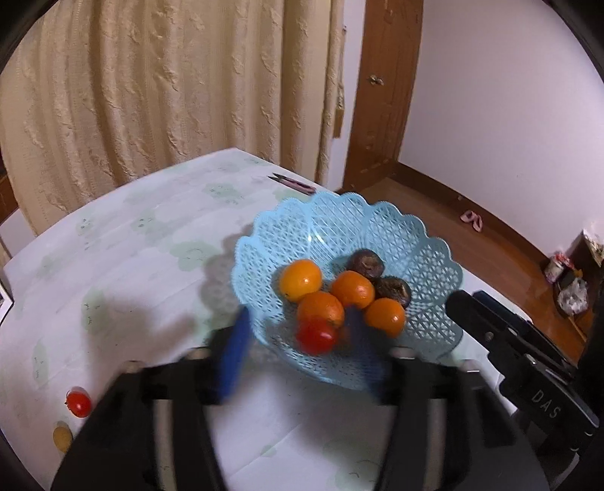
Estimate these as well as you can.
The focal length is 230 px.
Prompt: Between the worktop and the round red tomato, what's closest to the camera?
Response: the round red tomato

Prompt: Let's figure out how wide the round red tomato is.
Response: 3.2 cm

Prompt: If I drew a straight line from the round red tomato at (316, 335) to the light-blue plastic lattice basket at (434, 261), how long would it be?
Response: 15.6 cm

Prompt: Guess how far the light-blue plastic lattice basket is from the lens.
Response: 22.1 cm

